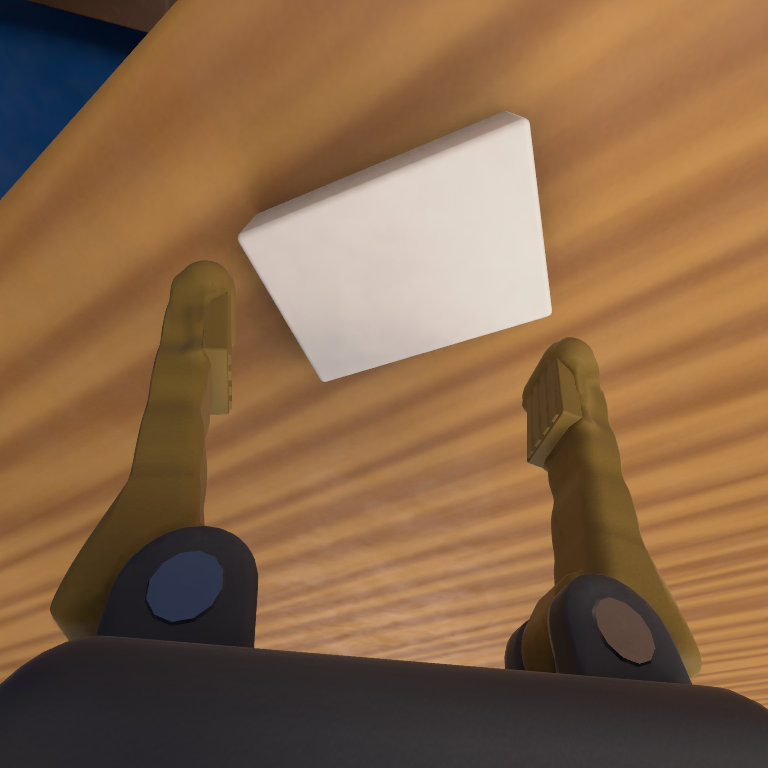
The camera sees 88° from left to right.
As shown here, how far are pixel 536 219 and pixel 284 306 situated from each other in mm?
123

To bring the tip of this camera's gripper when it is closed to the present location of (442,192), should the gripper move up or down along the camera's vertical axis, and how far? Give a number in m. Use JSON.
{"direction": "up", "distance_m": 0.064}

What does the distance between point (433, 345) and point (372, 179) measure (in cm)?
8.6

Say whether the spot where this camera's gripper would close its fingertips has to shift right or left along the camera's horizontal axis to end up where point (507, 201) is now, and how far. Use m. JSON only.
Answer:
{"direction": "right", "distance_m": 0.049}

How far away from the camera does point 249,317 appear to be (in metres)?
0.242

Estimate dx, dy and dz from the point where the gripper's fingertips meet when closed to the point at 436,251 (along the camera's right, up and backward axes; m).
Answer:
(0.021, 0.044, -0.046)

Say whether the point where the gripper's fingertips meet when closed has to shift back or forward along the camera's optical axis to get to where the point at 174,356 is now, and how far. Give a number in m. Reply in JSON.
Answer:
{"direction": "back", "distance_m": 0.046}

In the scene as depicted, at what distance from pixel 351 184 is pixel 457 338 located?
0.294 ft

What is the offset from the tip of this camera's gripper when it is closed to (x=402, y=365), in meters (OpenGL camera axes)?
(0.009, -0.004, -0.129)

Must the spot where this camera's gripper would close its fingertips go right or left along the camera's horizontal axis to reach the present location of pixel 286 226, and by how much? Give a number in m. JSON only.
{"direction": "left", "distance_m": 0.046}

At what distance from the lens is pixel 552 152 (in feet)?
0.611

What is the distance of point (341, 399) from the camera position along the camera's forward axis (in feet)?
0.927

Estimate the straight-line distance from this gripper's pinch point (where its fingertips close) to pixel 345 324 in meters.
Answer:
0.075

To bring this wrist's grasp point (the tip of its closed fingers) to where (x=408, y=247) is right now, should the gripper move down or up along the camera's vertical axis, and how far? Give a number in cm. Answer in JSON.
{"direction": "up", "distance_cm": 4.6}

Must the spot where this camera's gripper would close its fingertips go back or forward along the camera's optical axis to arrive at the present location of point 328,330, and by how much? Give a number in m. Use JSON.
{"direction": "forward", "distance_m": 0.072}

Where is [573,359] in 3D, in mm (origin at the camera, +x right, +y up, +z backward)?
(59, 8, -124)

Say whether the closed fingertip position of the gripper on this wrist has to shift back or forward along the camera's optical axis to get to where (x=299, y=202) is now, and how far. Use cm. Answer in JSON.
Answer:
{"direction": "forward", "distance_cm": 4.9}

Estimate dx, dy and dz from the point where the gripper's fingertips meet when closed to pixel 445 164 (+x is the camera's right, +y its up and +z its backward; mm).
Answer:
(22, 72, -24)

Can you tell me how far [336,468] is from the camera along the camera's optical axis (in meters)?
0.330

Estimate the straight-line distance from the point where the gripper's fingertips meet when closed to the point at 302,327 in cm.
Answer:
8.5
